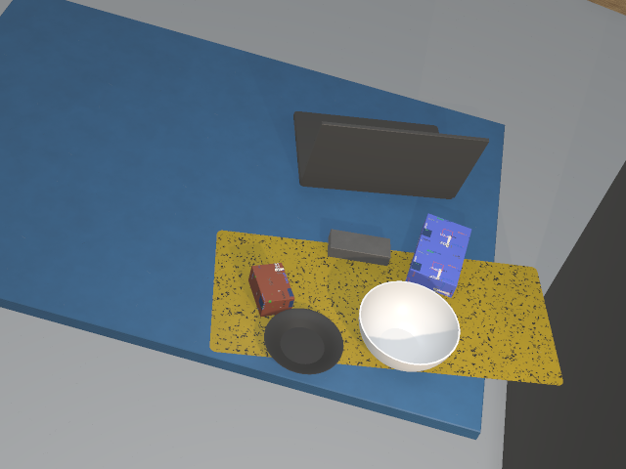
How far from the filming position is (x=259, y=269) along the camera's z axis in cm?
178.7

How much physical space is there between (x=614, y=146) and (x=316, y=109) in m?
1.939

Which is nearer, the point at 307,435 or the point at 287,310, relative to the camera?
the point at 287,310

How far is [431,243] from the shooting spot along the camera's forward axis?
1.933 m

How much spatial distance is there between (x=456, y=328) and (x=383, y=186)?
0.409 m

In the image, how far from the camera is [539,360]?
1.833 metres

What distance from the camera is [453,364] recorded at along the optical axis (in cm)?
178.4

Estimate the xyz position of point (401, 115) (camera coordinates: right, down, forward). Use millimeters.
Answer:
(209, -281, 2251)

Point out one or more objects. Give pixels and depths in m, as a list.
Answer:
- laptop (382,155): 1.935 m
- bowl (408,325): 1.816 m

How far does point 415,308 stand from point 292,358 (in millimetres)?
265

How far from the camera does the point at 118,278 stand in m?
1.764

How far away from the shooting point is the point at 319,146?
74.76 inches

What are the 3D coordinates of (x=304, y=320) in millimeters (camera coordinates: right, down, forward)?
(-15, 161, 1771)

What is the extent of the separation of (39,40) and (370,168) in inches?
32.56

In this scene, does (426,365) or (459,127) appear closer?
(426,365)

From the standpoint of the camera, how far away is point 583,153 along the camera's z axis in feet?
12.042

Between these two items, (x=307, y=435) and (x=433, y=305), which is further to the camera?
(x=307, y=435)

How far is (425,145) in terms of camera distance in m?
1.908
